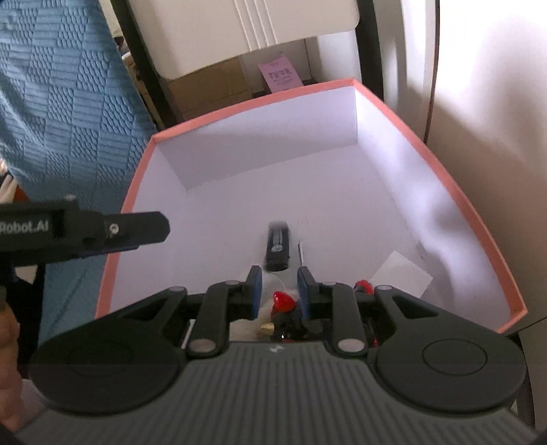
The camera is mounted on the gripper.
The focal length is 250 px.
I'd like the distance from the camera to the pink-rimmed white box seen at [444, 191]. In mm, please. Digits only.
178

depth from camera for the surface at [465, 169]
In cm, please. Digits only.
29.4

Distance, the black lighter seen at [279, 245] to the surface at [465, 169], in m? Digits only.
0.289

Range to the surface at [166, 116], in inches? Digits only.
12.0

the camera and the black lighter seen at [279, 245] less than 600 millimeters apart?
Yes.

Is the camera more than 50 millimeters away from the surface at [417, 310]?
Yes.

